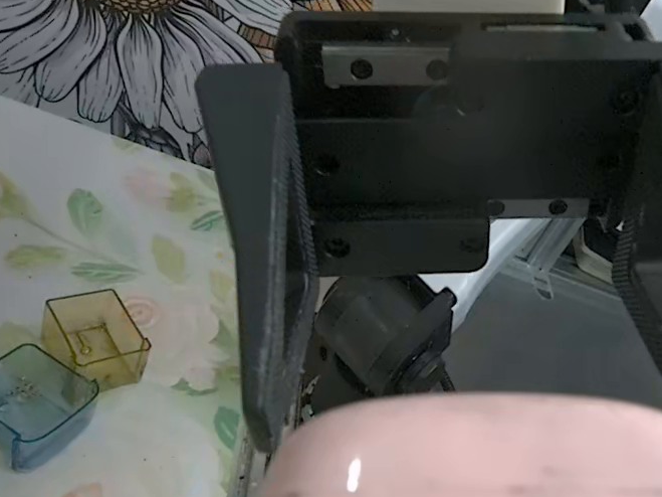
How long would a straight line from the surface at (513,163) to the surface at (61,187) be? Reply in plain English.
The Euclidean distance from the surface at (513,163) to the surface at (61,187) measures 0.520 meters.
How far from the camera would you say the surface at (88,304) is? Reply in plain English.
The surface at (88,304) has a depth from the camera of 0.515 meters.
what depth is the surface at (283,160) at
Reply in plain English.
The surface at (283,160) is at a depth of 0.156 meters.
